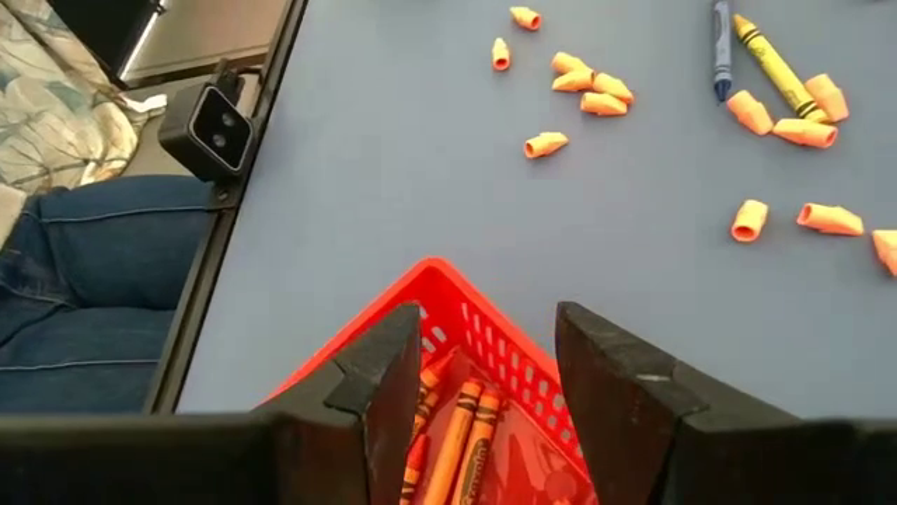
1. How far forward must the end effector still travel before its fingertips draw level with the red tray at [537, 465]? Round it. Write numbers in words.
two inches
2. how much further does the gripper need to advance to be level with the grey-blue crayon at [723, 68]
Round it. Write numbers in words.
seven inches
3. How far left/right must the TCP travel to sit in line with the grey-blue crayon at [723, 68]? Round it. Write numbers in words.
six inches to the right
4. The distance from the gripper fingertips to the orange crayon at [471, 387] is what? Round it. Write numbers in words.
four inches
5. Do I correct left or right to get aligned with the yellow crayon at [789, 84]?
right
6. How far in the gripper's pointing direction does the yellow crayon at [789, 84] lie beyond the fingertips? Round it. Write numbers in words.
six inches
